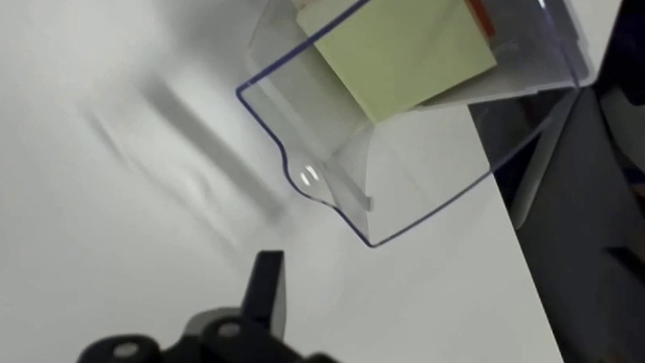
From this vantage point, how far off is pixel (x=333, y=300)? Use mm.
331

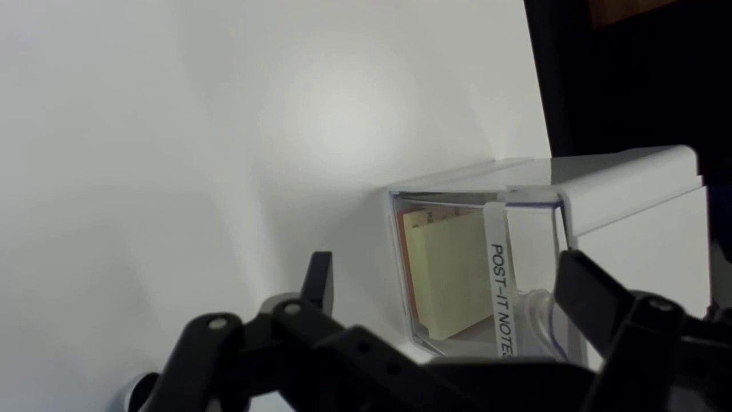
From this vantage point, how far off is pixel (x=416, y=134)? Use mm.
290

